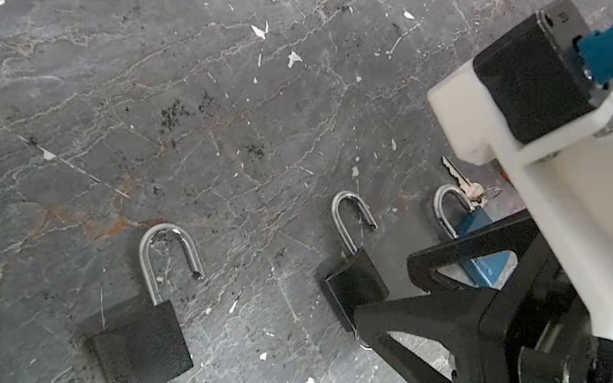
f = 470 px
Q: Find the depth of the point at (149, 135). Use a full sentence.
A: Seen from the camera, the point at (149, 135) lies at a depth of 22.5 cm.
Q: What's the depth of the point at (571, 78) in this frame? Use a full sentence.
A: The camera depth at the point at (571, 78) is 12.7 cm.
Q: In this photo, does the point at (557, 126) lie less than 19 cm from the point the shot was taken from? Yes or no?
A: yes
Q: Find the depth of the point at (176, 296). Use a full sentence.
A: The distance between the lens and the point at (176, 296) is 21.3 cm.
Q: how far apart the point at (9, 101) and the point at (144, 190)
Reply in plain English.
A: Straight-line distance, the point at (9, 101) to the point at (144, 190): 6.4 cm.
